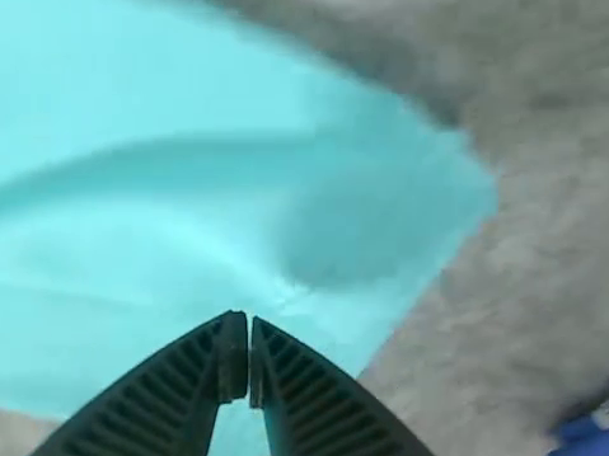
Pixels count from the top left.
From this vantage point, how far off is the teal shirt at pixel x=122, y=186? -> 7.1 in
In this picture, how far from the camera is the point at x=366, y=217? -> 7.3 in
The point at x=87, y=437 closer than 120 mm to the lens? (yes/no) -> yes
